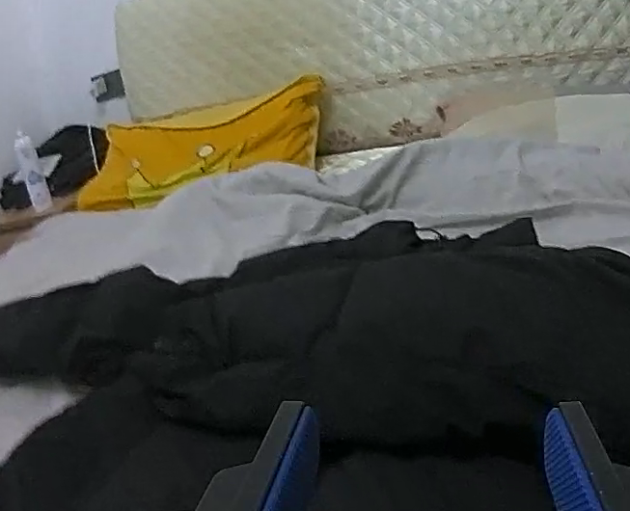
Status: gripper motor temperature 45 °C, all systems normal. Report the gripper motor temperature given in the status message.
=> The gripper motor temperature is 45 °C.
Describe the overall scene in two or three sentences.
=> A dark, puffy garment is spread across a bed with rumpled pale bedding. Behind it are a yellow-orange pillow and a large cream quilted panel, with a white bottle and a dark item off to the left. Two gripper fingers with blue inner pads reach in from the bottom edge.
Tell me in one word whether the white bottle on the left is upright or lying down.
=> Upright
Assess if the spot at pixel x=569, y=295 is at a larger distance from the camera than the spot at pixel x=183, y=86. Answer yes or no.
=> no
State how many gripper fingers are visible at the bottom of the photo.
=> There are two gripper fingers visible.
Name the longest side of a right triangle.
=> The longest side of a right triangle is called the hypotenuse.
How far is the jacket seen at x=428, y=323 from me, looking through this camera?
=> 0.416 metres
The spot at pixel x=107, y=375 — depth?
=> 0.595 metres
